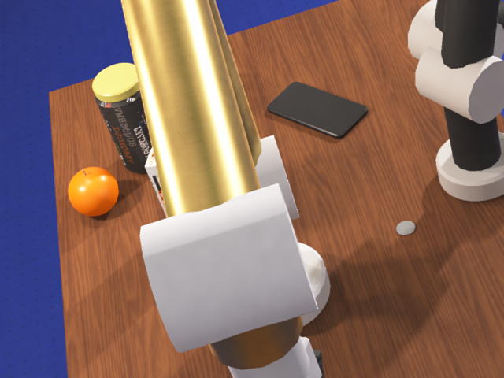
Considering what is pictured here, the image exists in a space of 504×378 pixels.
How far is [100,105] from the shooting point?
159.4cm

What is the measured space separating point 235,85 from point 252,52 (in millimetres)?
589

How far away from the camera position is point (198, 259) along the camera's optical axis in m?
0.810

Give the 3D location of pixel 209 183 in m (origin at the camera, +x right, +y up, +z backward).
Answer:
(-0.031, 0.004, -0.857)

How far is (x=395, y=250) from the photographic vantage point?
144.7 cm

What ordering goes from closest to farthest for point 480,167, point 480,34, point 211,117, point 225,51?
point 211,117, point 225,51, point 480,34, point 480,167

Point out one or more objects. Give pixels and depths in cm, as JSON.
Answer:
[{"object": "phone", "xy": [317, 109], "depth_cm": 166.4}, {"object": "jar", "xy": [124, 113], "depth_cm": 159.0}]

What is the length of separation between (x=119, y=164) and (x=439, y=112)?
465 millimetres

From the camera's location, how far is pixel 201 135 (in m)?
0.884

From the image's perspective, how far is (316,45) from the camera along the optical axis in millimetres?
1787

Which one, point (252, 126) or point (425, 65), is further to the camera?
point (425, 65)

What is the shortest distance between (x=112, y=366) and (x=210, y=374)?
0.428 ft

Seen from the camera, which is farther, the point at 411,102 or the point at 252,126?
the point at 411,102

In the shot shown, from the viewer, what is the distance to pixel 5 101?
10.128 ft

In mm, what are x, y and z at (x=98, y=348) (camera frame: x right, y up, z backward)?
(-191, -198, -1454)

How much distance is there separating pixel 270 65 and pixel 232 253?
1000 mm

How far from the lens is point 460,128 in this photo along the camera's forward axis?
1416 mm

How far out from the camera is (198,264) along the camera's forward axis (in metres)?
0.809
